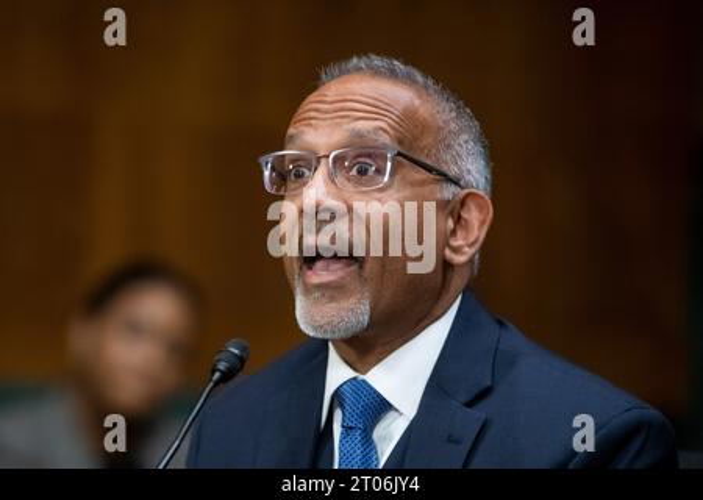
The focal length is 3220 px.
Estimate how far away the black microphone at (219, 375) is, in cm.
233.4
